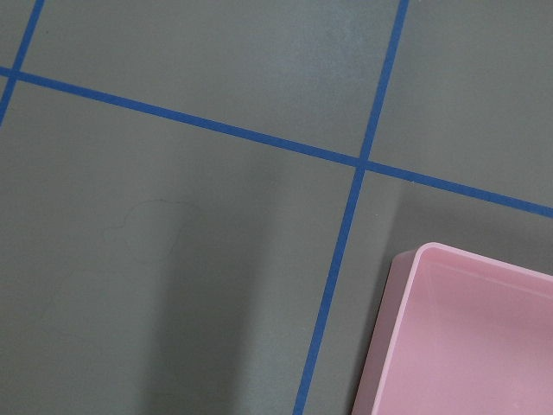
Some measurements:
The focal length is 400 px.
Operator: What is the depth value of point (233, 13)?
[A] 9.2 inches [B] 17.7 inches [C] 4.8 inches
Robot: B
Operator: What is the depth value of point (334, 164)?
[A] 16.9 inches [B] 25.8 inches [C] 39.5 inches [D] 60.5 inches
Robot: A
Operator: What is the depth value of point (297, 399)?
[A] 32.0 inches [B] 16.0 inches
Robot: B
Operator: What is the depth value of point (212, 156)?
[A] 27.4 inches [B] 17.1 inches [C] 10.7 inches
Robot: B
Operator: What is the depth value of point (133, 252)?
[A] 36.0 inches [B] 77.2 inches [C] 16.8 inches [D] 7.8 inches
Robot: C
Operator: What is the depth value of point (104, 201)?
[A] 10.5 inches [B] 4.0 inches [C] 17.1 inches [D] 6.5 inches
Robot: C
